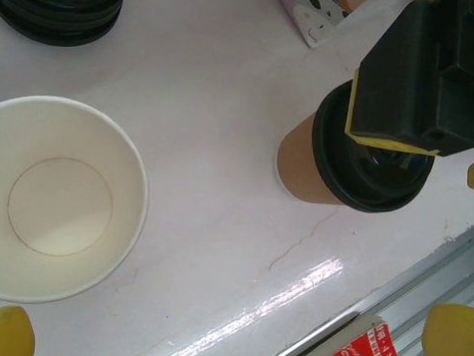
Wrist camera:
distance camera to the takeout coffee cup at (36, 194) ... 10 inches
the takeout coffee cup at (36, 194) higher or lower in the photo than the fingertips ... higher
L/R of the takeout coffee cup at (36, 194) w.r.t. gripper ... left
